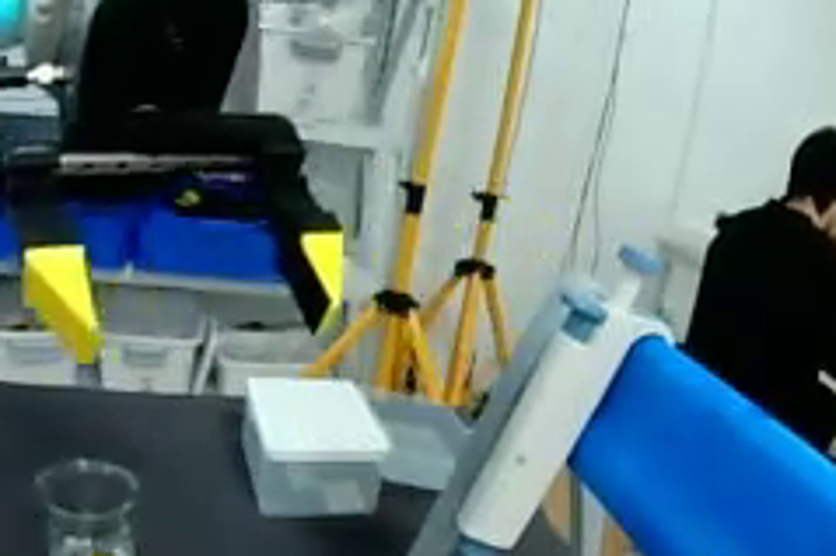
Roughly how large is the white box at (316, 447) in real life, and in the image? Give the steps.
Physical span ≈ 11.5 cm
Endpoints: (246, 447), (390, 447)
Apparent span = 390 − 246 = 144 px
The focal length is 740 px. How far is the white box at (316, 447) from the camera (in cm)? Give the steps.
Distance from the camera = focal length × physical span / apparent span = 740 × 11.5 / 144 = 59.1 cm
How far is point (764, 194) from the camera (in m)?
2.858
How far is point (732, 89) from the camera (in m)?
2.656
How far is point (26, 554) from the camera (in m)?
0.471
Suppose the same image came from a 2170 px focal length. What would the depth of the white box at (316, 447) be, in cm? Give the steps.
Distance from the camera = focal length × physical span / apparent span = 2170 × 11.5 / 144 = 173.3 cm
